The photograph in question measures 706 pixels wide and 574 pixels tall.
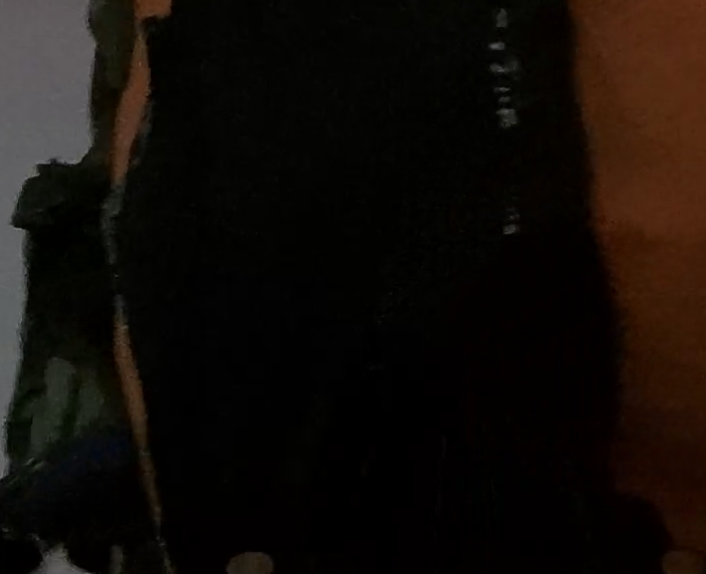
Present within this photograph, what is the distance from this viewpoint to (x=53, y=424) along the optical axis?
76.2cm

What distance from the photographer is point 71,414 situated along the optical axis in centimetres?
76.0

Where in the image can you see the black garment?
(373, 212)

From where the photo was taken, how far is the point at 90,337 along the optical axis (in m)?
0.813

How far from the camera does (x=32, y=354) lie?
0.842m

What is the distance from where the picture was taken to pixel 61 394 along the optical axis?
77.9 centimetres
